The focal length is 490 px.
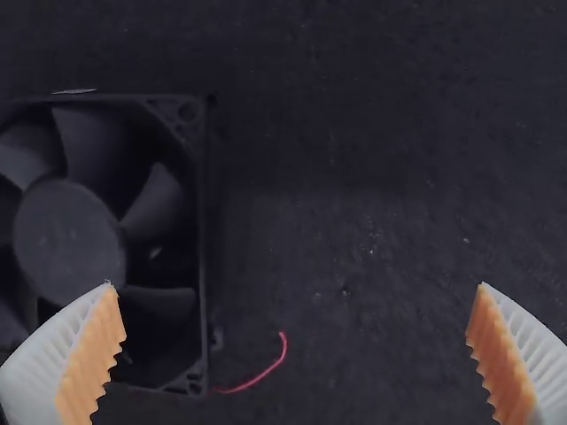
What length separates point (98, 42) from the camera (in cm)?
14.2

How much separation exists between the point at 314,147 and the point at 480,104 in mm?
56

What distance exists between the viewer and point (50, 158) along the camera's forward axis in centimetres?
12.9

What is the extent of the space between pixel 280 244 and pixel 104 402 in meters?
0.11

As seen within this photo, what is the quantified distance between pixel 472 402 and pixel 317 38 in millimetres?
152

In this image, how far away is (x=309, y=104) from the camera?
0.15m

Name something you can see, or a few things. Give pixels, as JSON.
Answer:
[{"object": "thin red wire", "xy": [264, 374]}]

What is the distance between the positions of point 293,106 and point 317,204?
1.27 inches

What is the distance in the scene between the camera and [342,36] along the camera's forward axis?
13.9cm

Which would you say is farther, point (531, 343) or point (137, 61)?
point (137, 61)

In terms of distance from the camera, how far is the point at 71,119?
0.12 m

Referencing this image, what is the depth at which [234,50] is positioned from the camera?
142mm

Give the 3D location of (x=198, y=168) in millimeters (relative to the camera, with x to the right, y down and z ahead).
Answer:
(-23, -14, 122)

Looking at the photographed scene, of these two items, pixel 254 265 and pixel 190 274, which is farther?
pixel 254 265

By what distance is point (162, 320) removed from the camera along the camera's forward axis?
14.3 centimetres

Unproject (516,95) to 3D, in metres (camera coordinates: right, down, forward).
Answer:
(0.075, -0.042, 0.141)

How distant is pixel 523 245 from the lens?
156mm

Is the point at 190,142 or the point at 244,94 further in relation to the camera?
the point at 244,94
